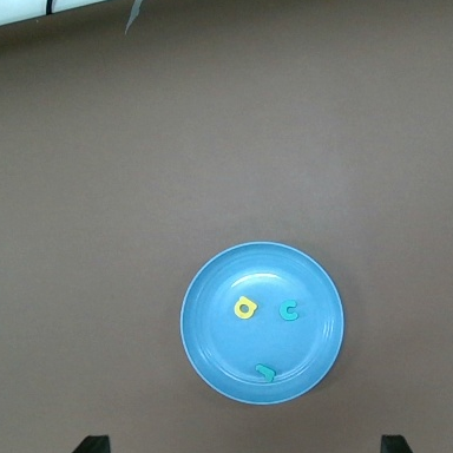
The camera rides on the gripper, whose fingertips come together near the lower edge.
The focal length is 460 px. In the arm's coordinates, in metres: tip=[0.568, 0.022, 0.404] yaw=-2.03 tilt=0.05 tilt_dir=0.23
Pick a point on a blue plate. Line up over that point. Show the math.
Blue plate: pixel (263, 310)
Spot straight below the gripper: (279, 306)
Error right in the image ≈ -0.021 m
Error up in the image ≈ -0.005 m
Image right, in the arm's axes = (cos(yaw), sin(yaw)) = (cos(-2.03), sin(-2.03)) = (-0.443, -0.896)
Image up, in the arm's axes = (-sin(yaw), cos(yaw)) = (0.896, -0.443)
Move = error right × image right + error up × image up = -0.021 × (-0.443, -0.896) + (-0.005) × (0.896, -0.443) = (0.005, 0.021) m
Goal = tip + move = (0.568, 0.022) + (0.005, 0.021) = (0.573, 0.043) m
Distance to move = √(0.005² + 0.021²) = 0.022 m
Already lined up (within 0.02 m)? 0.022 ≥ 0.02, so no
